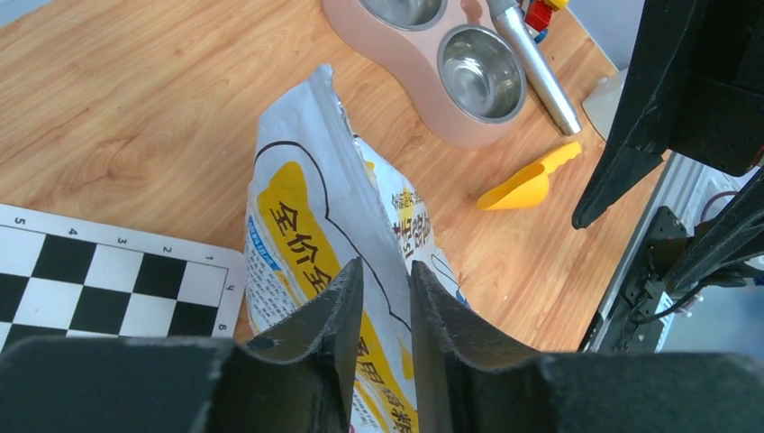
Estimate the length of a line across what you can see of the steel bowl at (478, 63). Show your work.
Actual span ≈ 13.3 cm
Opposite edges: (452, 30), (511, 119)
Span in the image = √((511 − 452)² + (119 − 30)²) = 107 px
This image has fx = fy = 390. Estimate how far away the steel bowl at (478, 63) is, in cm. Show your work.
Depth = focal length × actual span ÷ span in the image = 390 × 13.3 ÷ 107 = 48.5 cm
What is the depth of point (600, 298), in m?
0.573
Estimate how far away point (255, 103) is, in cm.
42.1
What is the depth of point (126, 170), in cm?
36.1
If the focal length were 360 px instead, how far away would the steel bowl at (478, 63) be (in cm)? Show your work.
Depth = focal length × actual span ÷ span in the image = 360 × 13.3 ÷ 107 = 44.7 cm
